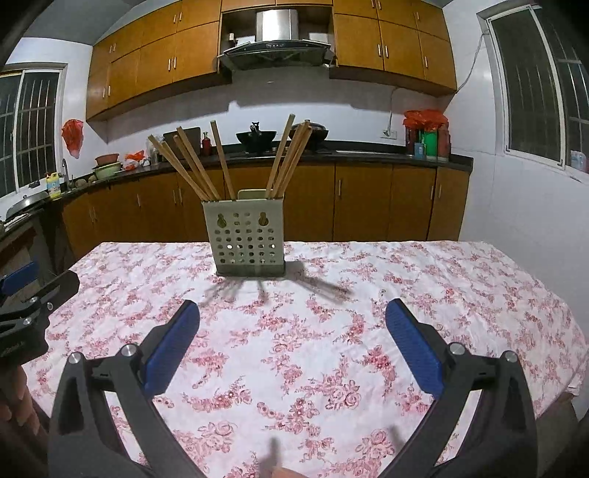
Depth-wise, the spot at (412, 398) or the cloth at (331, 349): which comes first?
Answer: The spot at (412, 398)
I want to know how far the holder at (247, 236) is from the cloth at (331, 349).
Answer: 0.222 m
What's the depth to the holder at (247, 236)?
Answer: 0.372 m
depth of the spot at (360, 153)
Answer: 1.693 m
Is the spot at (326, 235) more than 0.8 m from where the picture was taken? (Y/N)
Answer: Y
